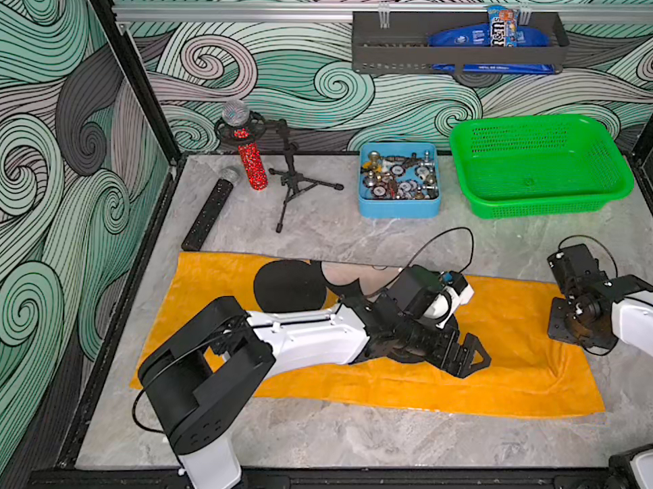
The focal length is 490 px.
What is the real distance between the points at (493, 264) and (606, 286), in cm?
39.0
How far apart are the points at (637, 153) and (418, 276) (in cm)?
84.6
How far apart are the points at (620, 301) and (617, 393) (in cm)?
35.1
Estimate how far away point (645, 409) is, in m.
0.839
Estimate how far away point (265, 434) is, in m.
0.820
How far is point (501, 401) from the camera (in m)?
0.851
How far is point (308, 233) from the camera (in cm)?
108.5
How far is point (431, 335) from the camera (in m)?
0.752
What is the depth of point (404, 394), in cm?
84.8
